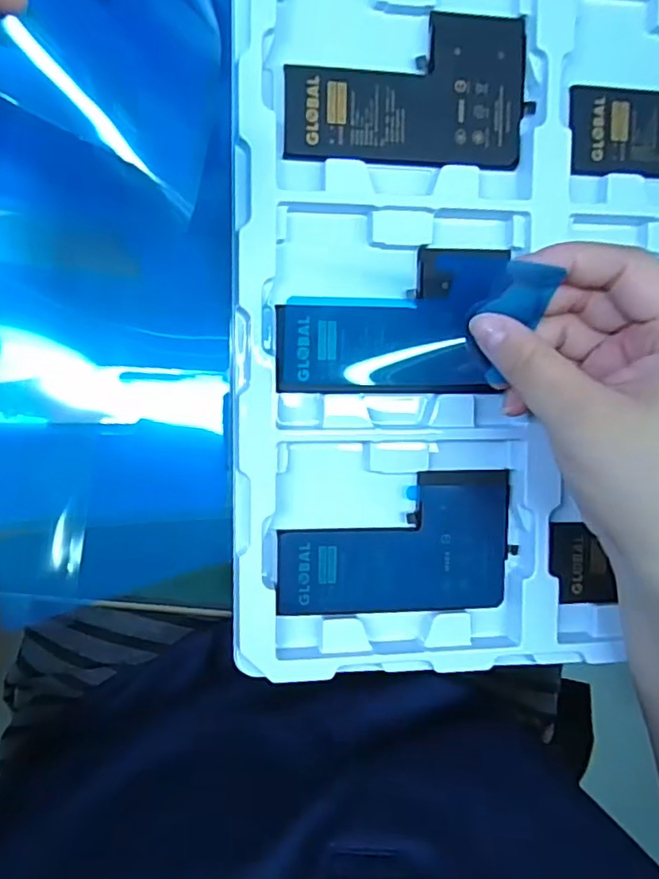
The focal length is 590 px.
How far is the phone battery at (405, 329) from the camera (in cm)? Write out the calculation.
Edge pixels: (275, 308), (476, 308)
Physical size ≈ 8.8 cm
Size in the image = 476 - 275 = 201 px
Depth = focal length · physical size / size in the image = 590 · 8.8 / 201 = 25.8 cm
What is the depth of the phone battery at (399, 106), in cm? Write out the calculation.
Edge pixels: (283, 82), (523, 93)
Physical size ≈ 10.6 cm
Size in the image = √((523 - 283)² + (93 - 82)²) = 240 px
Depth = focal length · physical size / size in the image = 590 · 10.6 / 240 = 26.1 cm
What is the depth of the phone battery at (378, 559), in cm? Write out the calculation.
Edge pixels: (277, 548), (506, 538)
Physical size ≈ 10.6 cm
Size in the image = √((506 - 277)² + (548 - 538)²) = 229 px
Depth = focal length · physical size / size in the image = 590 · 10.6 / 229 = 27.3 cm
